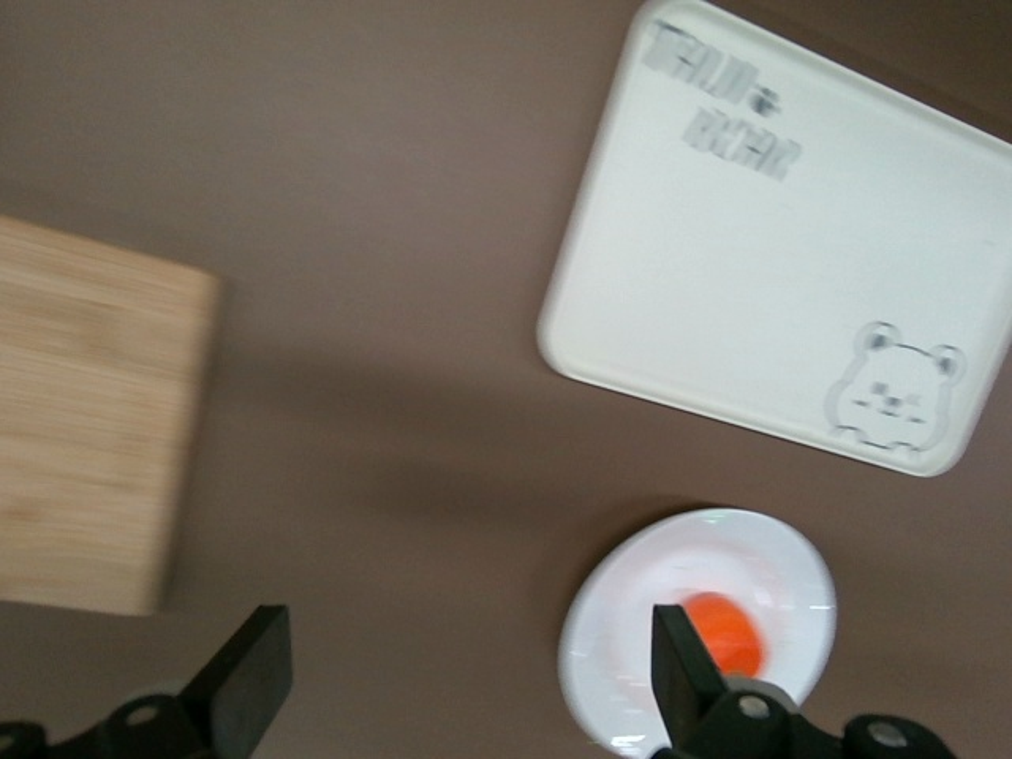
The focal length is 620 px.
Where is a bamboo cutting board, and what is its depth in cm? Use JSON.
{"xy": [103, 323], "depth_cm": 37.1}
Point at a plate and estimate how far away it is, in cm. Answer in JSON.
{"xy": [739, 554], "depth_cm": 49.4}
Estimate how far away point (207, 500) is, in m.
0.415
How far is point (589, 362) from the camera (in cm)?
44.6
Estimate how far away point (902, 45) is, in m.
0.446
